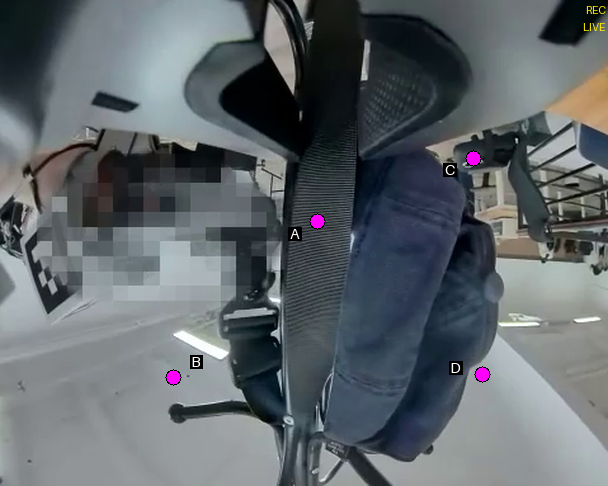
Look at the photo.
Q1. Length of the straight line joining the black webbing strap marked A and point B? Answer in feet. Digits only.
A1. 14.1

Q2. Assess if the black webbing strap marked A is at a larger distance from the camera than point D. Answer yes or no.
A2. No.

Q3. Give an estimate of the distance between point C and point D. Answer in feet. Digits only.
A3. 8.4

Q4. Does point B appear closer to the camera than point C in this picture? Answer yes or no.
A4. No.

